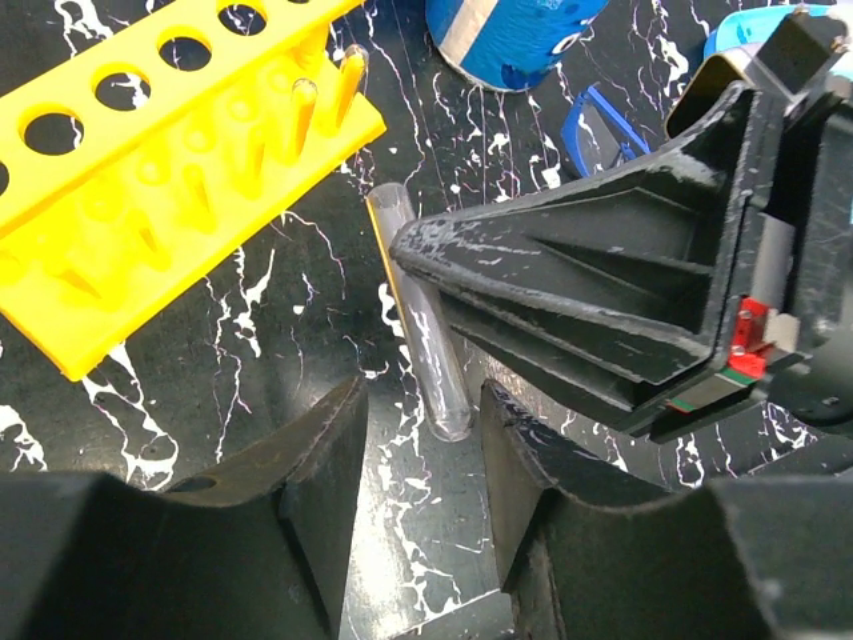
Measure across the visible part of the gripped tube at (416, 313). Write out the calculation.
Physical span ≈ 1.1 cm
Opposite edges: (401, 318), (439, 307)
Apparent span = √((439 - 401)² + (318 - 307)²) = 40 px
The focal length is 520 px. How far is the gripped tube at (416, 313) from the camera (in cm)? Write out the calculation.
Distance = focal length × physical span / apparent span = 520 × 1.1 / 40 = 14.3 cm
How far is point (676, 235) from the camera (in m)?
0.148
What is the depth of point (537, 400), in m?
0.350
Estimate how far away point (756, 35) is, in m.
0.483
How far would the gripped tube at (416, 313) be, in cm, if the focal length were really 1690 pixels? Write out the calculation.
Distance = focal length × physical span / apparent span = 1690 × 1.1 / 40 = 46.5 cm
